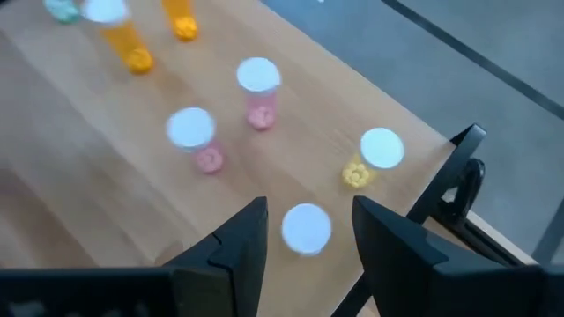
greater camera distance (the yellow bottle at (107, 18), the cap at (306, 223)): yellow bottle
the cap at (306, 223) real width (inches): 1.0
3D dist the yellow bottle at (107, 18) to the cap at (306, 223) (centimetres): 19.2
